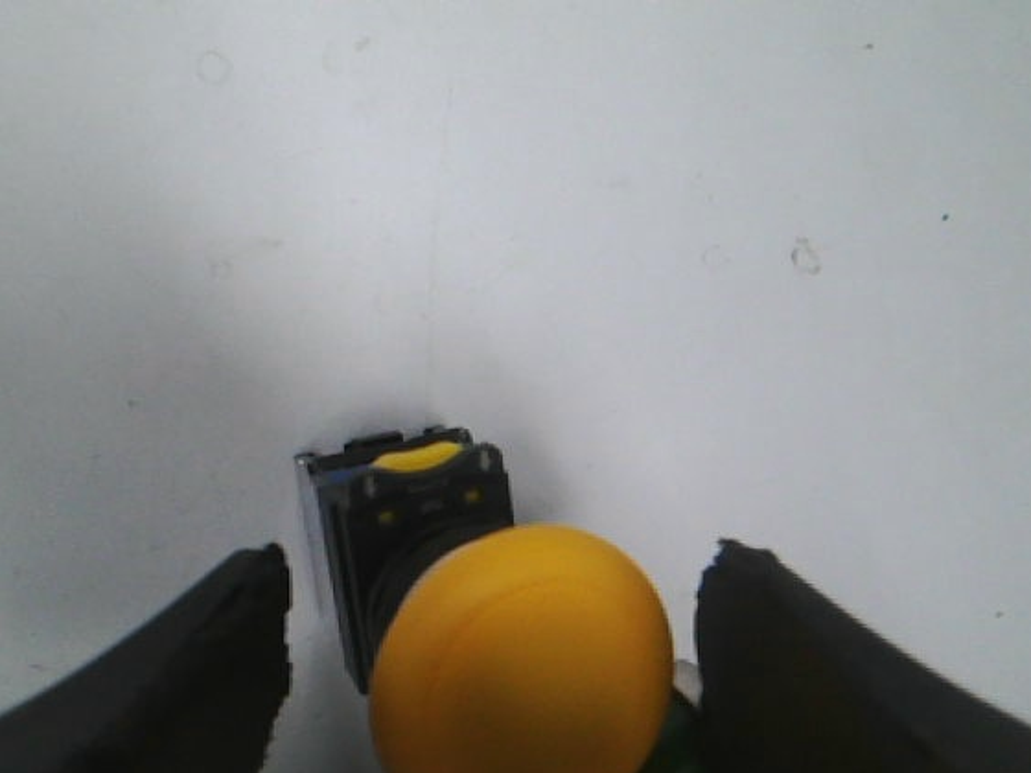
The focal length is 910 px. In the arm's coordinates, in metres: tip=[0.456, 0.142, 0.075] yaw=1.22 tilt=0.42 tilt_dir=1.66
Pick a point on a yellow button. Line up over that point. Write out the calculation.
Yellow button: at (521, 681)
Where the gripper would land: (497, 662)
Offset right in the picture ≈ -0.001 m
Offset up in the picture ≈ 0.003 m
Picture right, in the arm's axes = (cos(yaw), sin(yaw)) = (cos(1.22), sin(1.22)) = (0.344, 0.939)
Picture up, in the arm's axes = (-sin(yaw), cos(yaw)) = (-0.939, 0.344)
Move = offset right × picture right + offset up × picture up = -0.001 × (0.344, 0.939) + 0.003 × (-0.939, 0.344) = (-0.003, 0.000) m
Target = tip + move = (0.456, 0.142) + (-0.003, 0.000) = (0.453, 0.142) m
Distance to move = √((-0.003)² + 0.000²) = 0.003 m
Lined up already (within 0.02 m)? 0.003 < 0.02, so yes
